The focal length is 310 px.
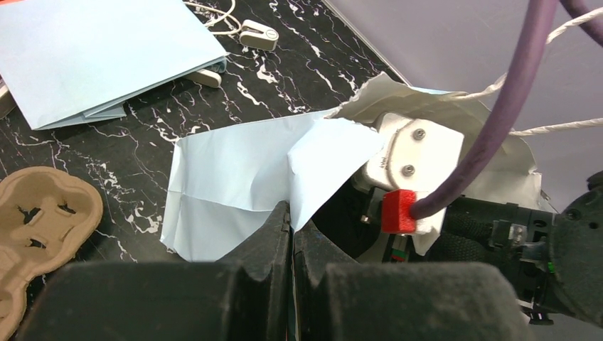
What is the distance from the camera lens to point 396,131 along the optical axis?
153 mm

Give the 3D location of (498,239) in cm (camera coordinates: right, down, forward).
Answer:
(11.6, 3.7, 17.3)

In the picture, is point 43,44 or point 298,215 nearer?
point 298,215

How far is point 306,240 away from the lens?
96 mm

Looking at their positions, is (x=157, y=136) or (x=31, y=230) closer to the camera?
(x=31, y=230)

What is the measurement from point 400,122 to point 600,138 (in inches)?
22.07

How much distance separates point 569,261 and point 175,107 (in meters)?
0.469

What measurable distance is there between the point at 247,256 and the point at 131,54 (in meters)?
0.455

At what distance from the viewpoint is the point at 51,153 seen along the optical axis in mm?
389

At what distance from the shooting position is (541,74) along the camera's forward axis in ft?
1.630

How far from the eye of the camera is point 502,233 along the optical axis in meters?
0.173

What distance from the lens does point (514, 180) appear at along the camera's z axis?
23.3cm

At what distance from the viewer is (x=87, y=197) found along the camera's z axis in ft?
1.135

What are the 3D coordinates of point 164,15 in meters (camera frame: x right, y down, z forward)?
(-0.205, -0.247, 0.476)

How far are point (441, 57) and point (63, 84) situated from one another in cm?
62.5

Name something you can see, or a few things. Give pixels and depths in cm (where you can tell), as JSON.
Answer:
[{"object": "empty brown pulp carrier", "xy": [43, 214], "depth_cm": 35.5}, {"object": "light-blue paper bag", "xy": [235, 163]}]

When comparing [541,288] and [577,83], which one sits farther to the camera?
[577,83]

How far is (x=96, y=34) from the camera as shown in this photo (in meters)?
0.433
